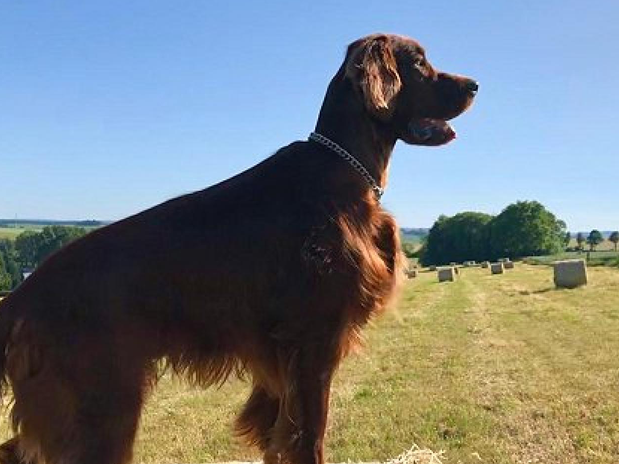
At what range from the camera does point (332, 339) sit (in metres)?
3.20

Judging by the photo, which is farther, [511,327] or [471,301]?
[471,301]

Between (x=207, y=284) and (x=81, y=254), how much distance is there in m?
0.61

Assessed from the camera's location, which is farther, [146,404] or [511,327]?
[511,327]

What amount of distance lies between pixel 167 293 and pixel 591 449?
15.0 ft

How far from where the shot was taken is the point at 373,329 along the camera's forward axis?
3.67 metres

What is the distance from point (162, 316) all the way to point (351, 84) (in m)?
1.57

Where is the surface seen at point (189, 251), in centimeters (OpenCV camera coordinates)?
(-55, 9, 308)

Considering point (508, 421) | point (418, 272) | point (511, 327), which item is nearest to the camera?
point (508, 421)

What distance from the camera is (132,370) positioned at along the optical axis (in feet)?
9.55

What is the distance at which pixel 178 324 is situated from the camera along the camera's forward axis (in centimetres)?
305

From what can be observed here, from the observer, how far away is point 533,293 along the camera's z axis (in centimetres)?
2400

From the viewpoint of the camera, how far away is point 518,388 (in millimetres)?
8789

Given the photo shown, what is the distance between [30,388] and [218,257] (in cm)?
99

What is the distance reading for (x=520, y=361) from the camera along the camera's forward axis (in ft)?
35.1

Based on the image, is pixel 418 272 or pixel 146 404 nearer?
pixel 146 404

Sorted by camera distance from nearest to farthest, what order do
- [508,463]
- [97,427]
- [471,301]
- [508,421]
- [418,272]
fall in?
[97,427], [508,463], [508,421], [471,301], [418,272]

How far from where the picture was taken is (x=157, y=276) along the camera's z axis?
300 cm

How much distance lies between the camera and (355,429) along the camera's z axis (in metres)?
7.17

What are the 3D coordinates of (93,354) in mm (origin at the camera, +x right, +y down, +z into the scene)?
(-912, 521, 2853)

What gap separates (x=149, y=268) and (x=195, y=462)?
395 centimetres

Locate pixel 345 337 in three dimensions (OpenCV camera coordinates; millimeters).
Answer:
(173, 513, 3292)

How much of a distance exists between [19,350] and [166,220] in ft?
2.85
